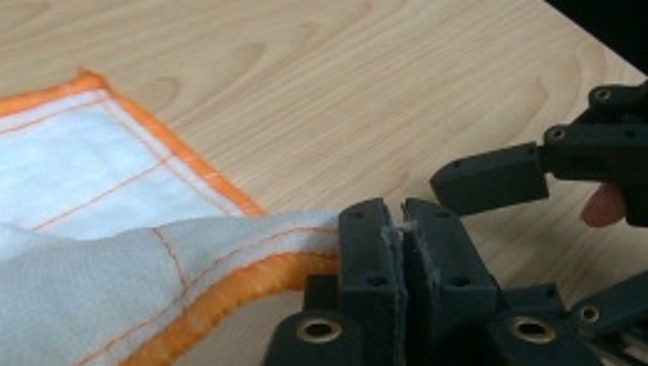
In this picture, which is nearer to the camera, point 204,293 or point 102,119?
point 204,293

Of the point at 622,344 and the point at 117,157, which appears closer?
the point at 622,344

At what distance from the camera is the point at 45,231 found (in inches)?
6.46

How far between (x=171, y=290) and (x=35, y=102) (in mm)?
108

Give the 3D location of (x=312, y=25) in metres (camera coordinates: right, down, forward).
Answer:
(-0.006, -0.081, 0.286)

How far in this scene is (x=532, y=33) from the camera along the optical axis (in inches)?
13.70

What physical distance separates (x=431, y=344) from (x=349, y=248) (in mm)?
22

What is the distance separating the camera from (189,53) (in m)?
0.247

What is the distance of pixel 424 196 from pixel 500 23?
0.172 meters

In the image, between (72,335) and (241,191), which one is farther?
(241,191)

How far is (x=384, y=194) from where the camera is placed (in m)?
0.225

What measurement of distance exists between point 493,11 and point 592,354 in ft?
1.069

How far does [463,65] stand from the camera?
0.991 feet

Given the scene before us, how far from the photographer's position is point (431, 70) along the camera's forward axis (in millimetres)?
290

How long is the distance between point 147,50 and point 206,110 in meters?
0.041

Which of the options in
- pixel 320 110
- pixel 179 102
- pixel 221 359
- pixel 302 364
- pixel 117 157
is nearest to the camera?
pixel 302 364

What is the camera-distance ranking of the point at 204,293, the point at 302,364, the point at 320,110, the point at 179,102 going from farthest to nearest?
the point at 320,110
the point at 179,102
the point at 204,293
the point at 302,364

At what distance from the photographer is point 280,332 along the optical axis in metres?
0.071

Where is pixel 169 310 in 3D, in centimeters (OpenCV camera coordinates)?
(-3.4, 2.8, 11.8)

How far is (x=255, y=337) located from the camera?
17.0 centimetres

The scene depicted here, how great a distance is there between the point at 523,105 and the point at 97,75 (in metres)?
0.212

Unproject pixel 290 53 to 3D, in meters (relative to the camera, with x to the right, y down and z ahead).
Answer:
(-0.016, -0.062, 0.267)

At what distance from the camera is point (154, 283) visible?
4.75 inches
